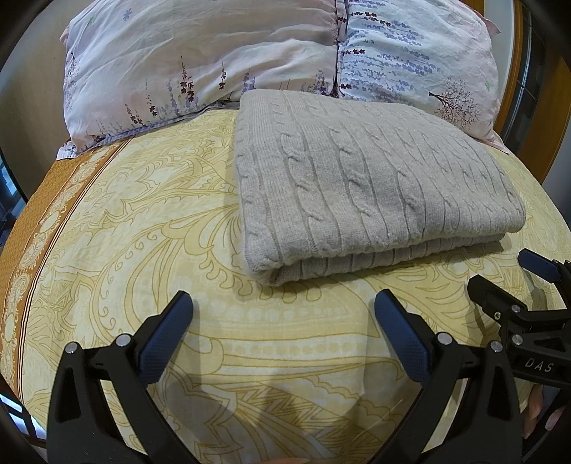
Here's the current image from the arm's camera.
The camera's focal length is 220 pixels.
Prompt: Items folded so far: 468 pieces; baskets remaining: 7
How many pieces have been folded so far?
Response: So far, 468 pieces have been folded.

Prompt: Camera-to-point at [447, 187] range?
Response: 4.2 inches

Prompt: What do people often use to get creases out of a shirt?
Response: An iron

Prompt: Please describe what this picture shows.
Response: A light grey-beige cable-knit item lies on a bed with a yellow patterned sheet, with white printed pillows behind it and black gripper parts in the foreground.

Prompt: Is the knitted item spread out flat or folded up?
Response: Folded up

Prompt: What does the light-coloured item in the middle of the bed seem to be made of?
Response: It seems to be made of soft knitted fabric with a cable pattern.

Prompt: Out of the yellow patterned bedsheet seen at [142, 221] and the point at [163, 352], which one is the farther away?
Response: the yellow patterned bedsheet seen at [142, 221]

